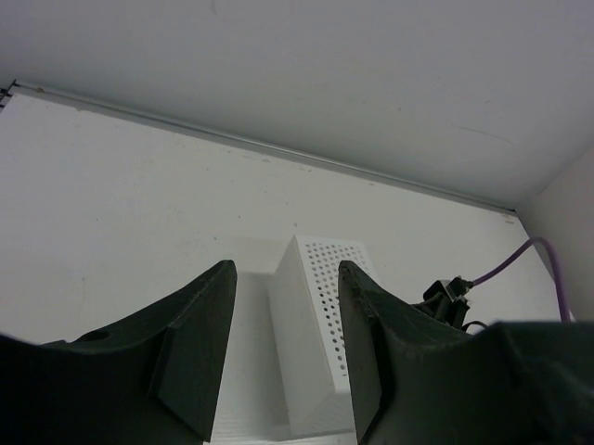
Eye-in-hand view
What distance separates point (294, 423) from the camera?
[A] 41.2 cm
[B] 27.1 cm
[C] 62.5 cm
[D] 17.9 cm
[A] 41.2 cm

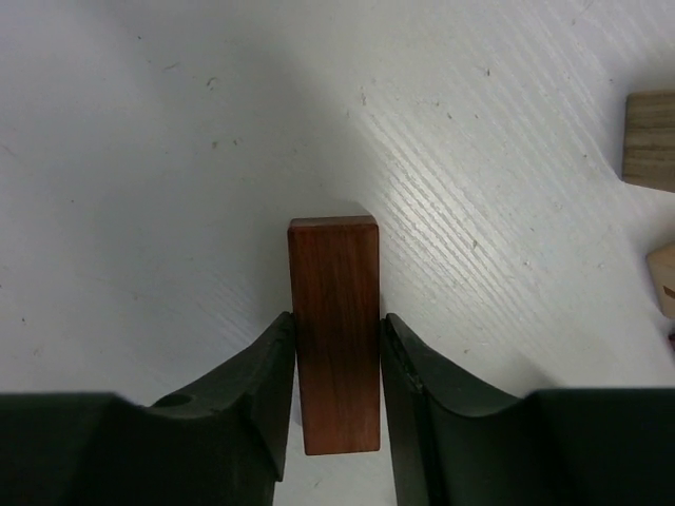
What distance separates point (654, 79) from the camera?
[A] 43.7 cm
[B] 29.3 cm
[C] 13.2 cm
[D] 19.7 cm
[C] 13.2 cm

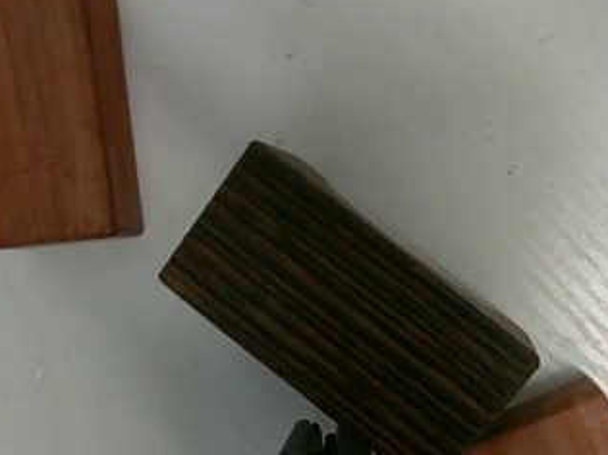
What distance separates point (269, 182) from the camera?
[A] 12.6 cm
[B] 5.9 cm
[A] 12.6 cm

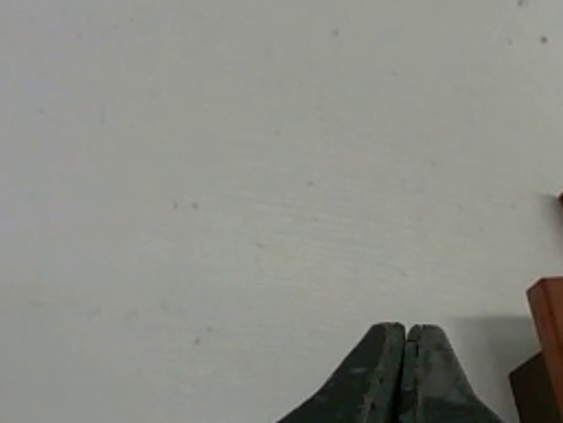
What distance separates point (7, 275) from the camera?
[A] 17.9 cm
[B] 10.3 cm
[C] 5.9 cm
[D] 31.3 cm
[D] 31.3 cm

